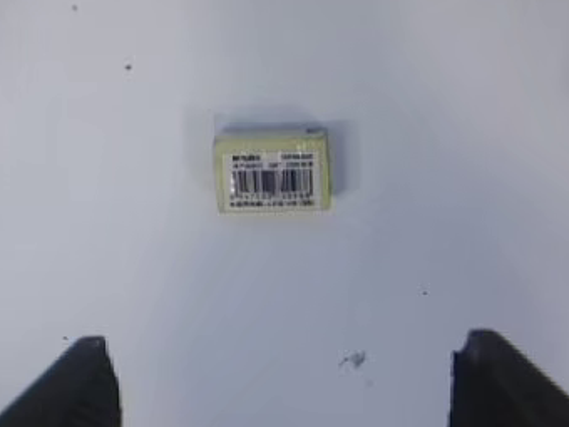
**The eraser — how far ahead of the fingertips along the approach axis? Tell me briefly.**
Around 11.0 cm forward.

